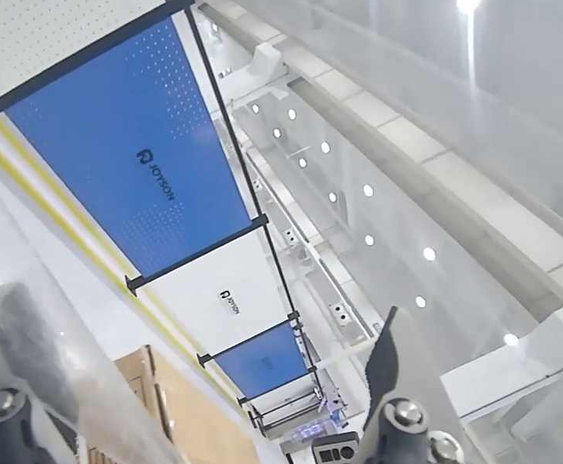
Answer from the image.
Comparing the point at x=81, y=80 and the point at x=234, y=275, the smaller distance from the camera belongs to the point at x=81, y=80.
The point at x=441, y=150 lies at roughly 9.00m from the camera.
The point at x=442, y=105 and the point at x=81, y=80 are 8.14m apart.
From the viewpoint of this photo, the point at x=213, y=367 is 3.87m away.
The point at x=234, y=275 lies at a distance from the point at x=213, y=367 of about 1.44m.
The camera is separated from the point at x=57, y=218 by 1.98m.
Looking through the camera, the point at x=495, y=426 is about 8.17m away.
The distance of the point at x=441, y=150 from the point at x=495, y=426 is about 6.09m.
